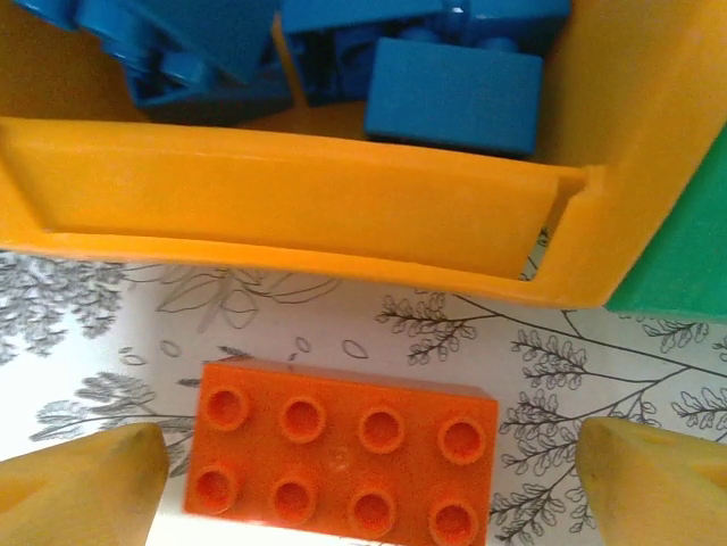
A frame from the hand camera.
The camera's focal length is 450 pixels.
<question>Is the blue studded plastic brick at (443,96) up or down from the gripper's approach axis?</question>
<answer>up</answer>
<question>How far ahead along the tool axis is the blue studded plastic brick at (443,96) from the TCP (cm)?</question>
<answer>1.7</answer>
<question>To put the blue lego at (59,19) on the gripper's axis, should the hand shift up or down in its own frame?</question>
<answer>up</answer>
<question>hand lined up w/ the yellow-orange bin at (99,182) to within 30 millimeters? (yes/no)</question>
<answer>No.</answer>
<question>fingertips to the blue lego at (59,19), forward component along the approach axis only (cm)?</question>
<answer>1.0</answer>
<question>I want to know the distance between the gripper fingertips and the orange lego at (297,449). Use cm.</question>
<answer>1.6</answer>
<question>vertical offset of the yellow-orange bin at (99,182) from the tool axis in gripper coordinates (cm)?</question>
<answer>up: 5.4</answer>
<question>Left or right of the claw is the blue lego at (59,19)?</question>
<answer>left</answer>
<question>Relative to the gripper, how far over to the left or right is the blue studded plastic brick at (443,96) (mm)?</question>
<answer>right: 13</answer>
